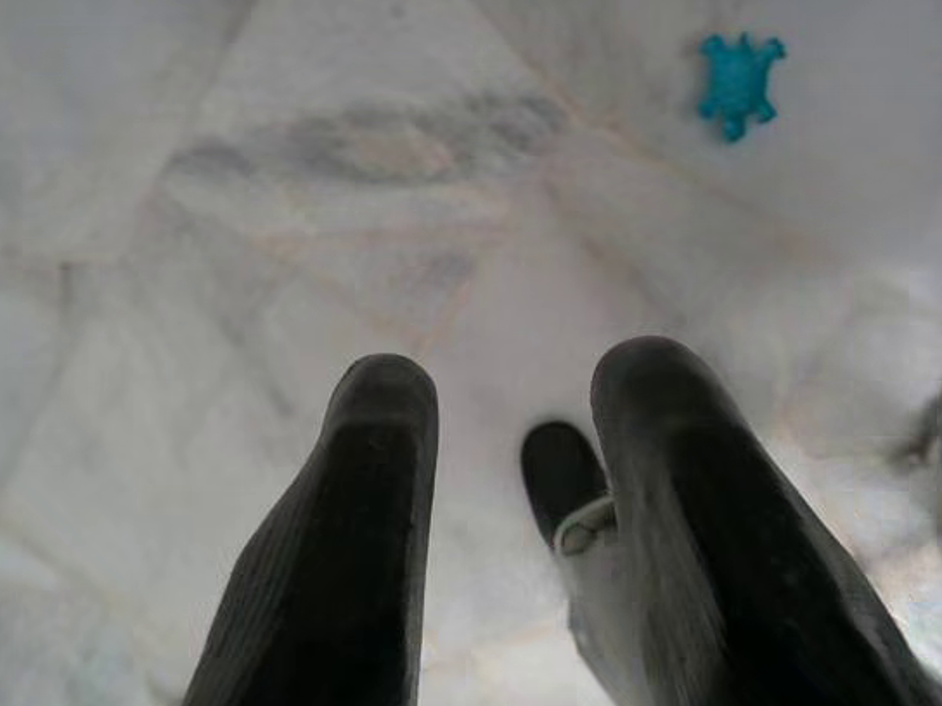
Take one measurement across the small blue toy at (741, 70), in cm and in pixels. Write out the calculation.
True size ≈ 8.8 cm
Endpoints: (740, 137), (743, 34)
Apparent size = √((743 − 740)² + (137 − 34)²) = 103 px
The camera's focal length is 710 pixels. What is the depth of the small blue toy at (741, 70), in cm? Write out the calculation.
Distance = focal length × true size / apparent size = 710 × 8.8 / 103 = 60.7 cm
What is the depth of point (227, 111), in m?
0.67
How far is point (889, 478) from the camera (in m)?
0.61
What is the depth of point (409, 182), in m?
0.65
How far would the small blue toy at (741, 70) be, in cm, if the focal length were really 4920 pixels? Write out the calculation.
Distance = focal length × true size / apparent size = 4920 × 8.8 / 103 = 420.3 cm
